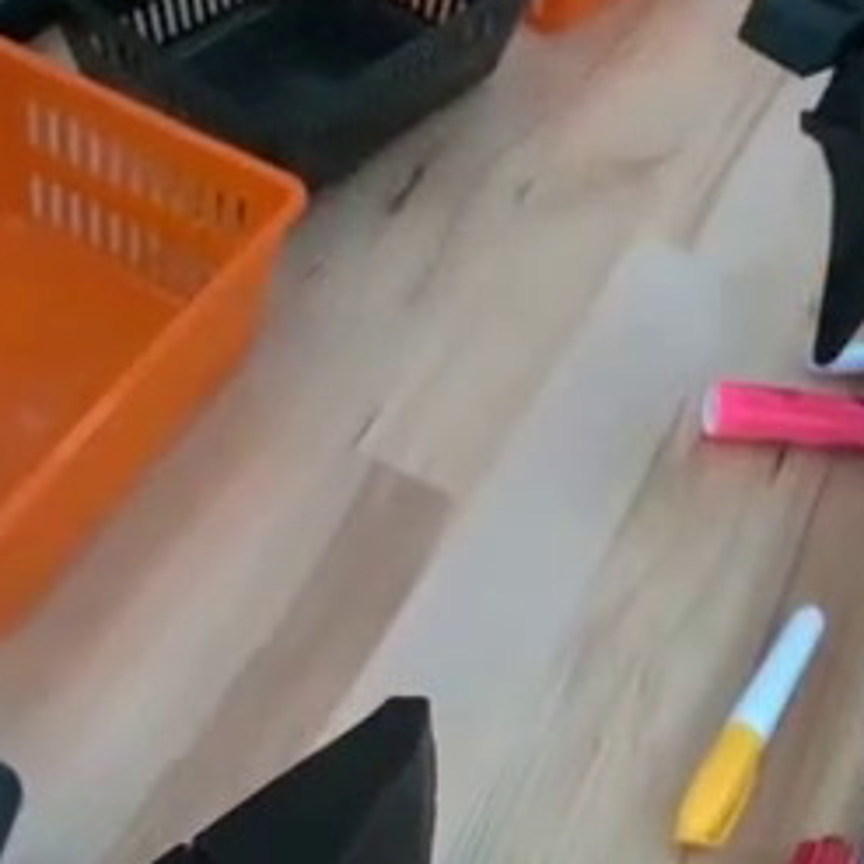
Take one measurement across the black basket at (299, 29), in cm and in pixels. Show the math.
True span ≈ 15.3 cm
Opposite edges: (75, 52), (501, 52)
Span in pixels = 501 − 75 = 426 px
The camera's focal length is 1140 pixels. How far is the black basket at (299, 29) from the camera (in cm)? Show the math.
Depth = focal length × true span / span in pixels = 1140 × 15.3 / 426 = 40.9 cm
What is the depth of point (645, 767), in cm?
30.9
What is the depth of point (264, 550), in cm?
31.9
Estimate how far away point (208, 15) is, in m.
0.42
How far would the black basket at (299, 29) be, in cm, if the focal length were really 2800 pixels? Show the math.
Depth = focal length × true span / span in pixels = 2800 × 15.3 / 426 = 100.6 cm
